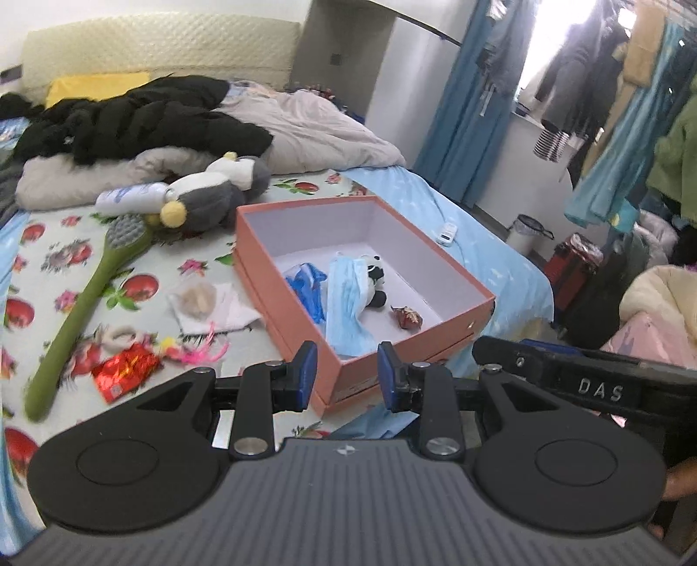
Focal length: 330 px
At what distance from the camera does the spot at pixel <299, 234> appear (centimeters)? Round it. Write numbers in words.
Sixty-four centimetres.

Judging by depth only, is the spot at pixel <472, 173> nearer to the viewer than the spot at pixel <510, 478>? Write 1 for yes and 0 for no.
0

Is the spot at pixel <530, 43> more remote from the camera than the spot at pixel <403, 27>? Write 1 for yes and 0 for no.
0

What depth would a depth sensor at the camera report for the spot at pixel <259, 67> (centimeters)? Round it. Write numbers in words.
One hundred seventy-eight centimetres.

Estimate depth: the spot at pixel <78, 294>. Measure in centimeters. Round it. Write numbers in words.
Forty-two centimetres.

